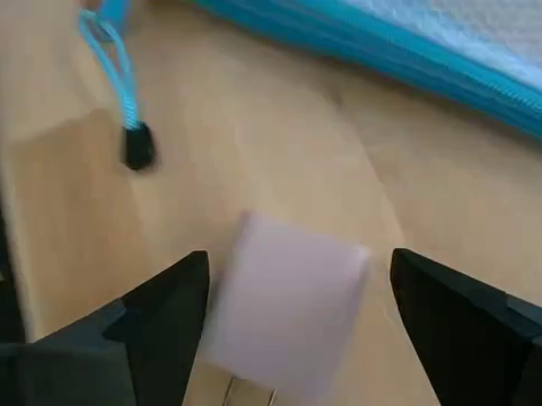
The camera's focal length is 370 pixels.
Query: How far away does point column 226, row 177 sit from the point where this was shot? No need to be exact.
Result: In camera coordinates, point column 226, row 177 has a depth of 13 centimetres.
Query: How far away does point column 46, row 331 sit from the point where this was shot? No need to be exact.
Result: In camera coordinates, point column 46, row 331 has a depth of 13 centimetres.
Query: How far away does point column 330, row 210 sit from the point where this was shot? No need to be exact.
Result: In camera coordinates, point column 330, row 210 has a depth of 12 centimetres.
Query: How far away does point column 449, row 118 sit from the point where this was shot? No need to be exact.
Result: In camera coordinates, point column 449, row 118 has a depth of 12 centimetres.
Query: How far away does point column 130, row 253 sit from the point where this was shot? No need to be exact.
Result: In camera coordinates, point column 130, row 253 has a depth of 13 centimetres.
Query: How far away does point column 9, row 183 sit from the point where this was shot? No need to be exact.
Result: In camera coordinates, point column 9, row 183 has a depth of 14 centimetres.
